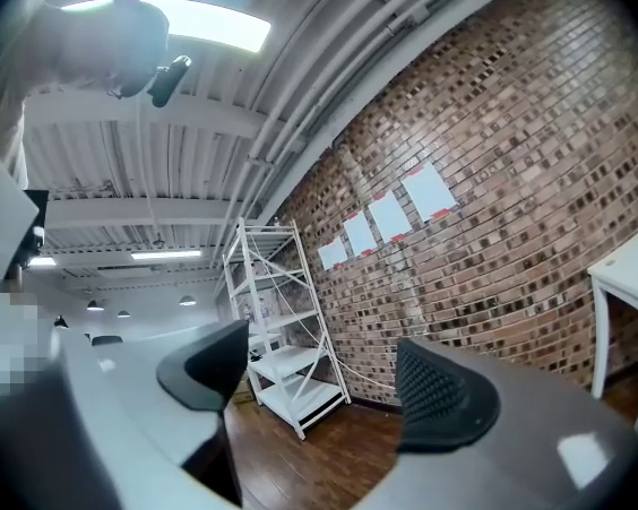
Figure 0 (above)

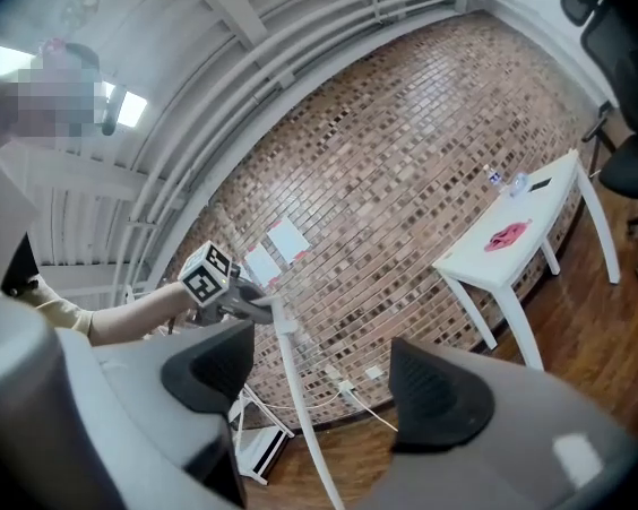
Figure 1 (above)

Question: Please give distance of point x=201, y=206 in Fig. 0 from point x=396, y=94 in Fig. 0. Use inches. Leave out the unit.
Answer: 105.6

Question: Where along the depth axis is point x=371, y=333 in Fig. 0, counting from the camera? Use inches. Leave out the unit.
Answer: 48.0

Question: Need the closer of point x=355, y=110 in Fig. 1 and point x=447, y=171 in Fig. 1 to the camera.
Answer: point x=447, y=171 in Fig. 1

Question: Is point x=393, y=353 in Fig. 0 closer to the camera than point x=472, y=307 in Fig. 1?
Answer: No.

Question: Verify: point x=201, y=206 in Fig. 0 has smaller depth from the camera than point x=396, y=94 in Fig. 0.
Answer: No.

